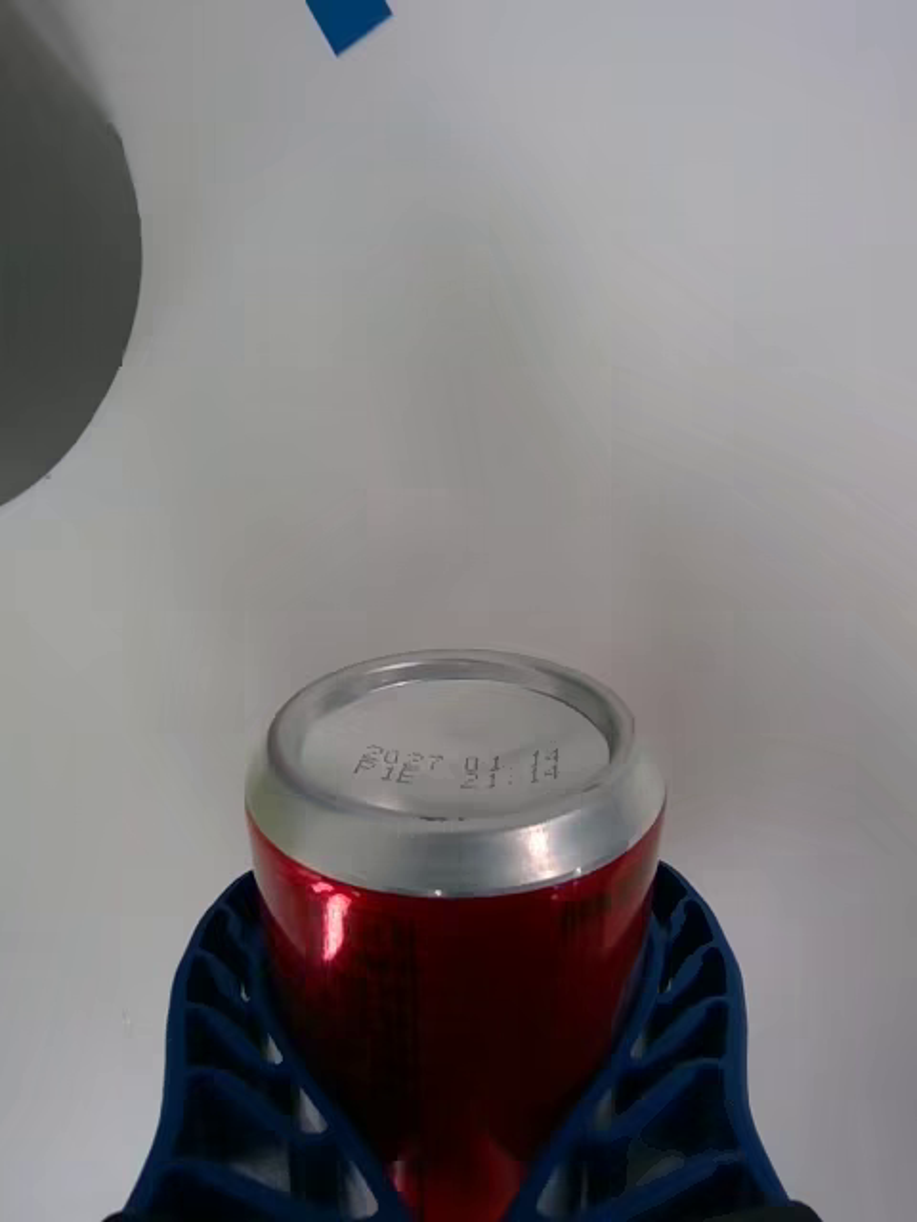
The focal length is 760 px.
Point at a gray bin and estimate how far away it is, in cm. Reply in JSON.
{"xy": [58, 308], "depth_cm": 19.3}
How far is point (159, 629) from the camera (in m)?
0.217
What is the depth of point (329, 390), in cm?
20.6
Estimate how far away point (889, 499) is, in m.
0.174
